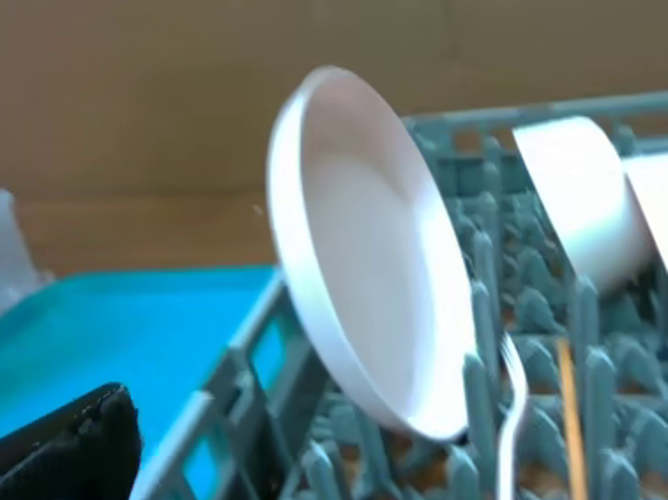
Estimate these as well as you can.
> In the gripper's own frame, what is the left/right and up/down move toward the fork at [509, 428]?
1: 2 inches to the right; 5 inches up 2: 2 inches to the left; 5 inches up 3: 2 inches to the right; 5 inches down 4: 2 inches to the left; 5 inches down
3
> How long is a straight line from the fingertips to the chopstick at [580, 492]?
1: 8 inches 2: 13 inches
1
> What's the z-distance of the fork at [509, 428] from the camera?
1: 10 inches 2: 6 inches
1
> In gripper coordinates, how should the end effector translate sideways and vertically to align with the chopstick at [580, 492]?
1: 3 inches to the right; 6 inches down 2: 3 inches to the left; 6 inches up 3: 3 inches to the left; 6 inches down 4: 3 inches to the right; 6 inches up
1
